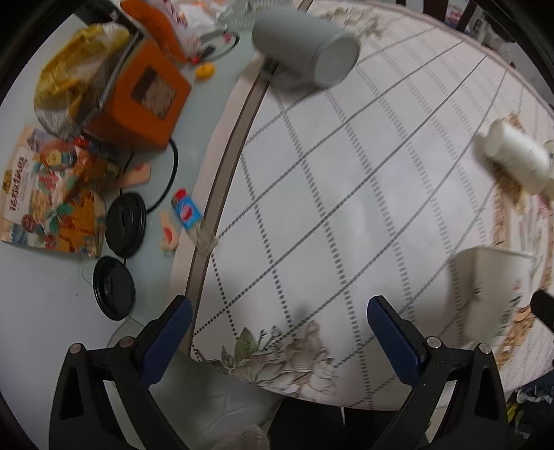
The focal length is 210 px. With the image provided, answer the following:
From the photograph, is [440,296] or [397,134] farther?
[397,134]

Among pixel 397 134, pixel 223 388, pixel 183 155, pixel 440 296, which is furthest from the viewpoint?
pixel 223 388

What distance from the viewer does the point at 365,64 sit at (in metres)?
0.195

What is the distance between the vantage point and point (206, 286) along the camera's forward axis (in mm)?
206

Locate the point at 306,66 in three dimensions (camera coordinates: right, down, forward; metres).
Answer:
(0.028, -0.167, 0.162)

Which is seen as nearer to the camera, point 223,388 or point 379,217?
point 379,217

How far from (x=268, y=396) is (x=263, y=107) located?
0.532 meters

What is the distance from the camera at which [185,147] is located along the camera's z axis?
235 mm

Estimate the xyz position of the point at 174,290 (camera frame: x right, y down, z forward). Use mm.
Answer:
(-117, 64, 214)

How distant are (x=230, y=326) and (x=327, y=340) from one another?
96 mm

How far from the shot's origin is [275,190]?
20.1 cm

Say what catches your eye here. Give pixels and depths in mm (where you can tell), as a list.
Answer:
- printed packet (48, 194)
- printed cup (488, 294)
- grey cup (305, 52): 148 mm
- orange box (139, 100): 168 mm

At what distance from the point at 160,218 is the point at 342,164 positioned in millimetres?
215

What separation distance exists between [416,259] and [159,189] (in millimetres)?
300

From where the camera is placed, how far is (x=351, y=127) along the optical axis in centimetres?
19.2

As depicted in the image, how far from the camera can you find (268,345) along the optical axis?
187 mm

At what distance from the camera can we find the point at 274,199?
0.658 feet

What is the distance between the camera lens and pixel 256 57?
0.742 ft
